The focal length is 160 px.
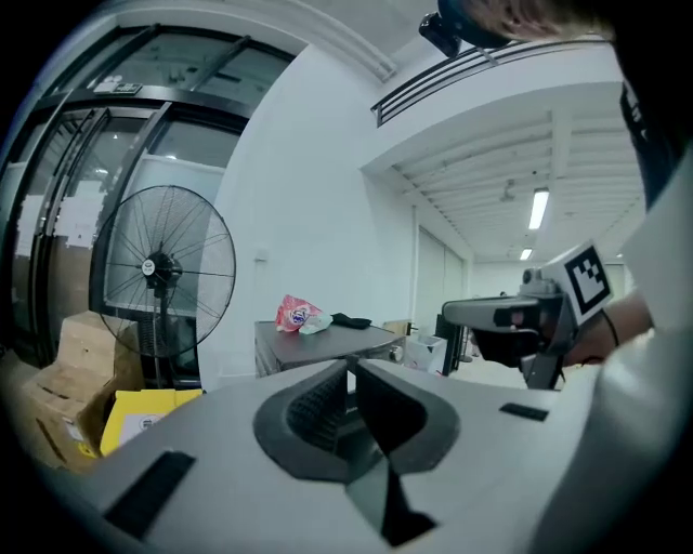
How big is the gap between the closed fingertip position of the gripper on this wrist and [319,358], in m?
0.392

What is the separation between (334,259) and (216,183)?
1252mm

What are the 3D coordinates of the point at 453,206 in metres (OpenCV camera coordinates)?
(1.803, -1.249, 2.432)

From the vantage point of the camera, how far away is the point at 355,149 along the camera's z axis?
1.565m

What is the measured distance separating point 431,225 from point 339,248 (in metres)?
2.188

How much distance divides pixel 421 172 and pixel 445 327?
2.341m

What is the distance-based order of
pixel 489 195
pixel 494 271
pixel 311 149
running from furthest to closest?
pixel 494 271 > pixel 489 195 > pixel 311 149

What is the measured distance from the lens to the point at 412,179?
204.7 centimetres

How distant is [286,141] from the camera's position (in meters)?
1.088

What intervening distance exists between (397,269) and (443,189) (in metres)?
1.464

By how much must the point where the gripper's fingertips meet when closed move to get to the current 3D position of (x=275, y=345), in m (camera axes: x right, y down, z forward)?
(-0.254, 0.174, 0.385)

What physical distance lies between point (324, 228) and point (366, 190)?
750 mm

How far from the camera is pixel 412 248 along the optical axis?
2.288 m

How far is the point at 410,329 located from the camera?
2021mm

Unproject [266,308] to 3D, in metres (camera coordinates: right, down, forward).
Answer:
(-0.580, 0.220, 1.065)

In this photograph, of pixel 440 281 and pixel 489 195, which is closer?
pixel 489 195

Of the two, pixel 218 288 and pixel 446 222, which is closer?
pixel 218 288

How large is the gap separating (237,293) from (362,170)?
172.2cm

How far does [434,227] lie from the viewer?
283.9 cm

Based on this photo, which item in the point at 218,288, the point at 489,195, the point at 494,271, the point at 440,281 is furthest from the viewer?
the point at 494,271

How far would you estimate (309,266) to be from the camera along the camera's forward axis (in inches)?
49.78

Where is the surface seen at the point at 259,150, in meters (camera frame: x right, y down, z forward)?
(-0.688, -0.971, 0.967)

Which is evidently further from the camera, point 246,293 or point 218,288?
point 246,293

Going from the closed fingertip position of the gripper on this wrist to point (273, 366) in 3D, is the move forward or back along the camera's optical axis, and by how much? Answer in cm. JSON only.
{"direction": "forward", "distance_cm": 32.0}

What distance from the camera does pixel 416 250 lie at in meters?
2.280

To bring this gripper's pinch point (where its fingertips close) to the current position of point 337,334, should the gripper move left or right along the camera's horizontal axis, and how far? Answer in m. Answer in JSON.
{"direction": "left", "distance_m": 0.062}

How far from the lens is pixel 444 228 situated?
119.93 inches
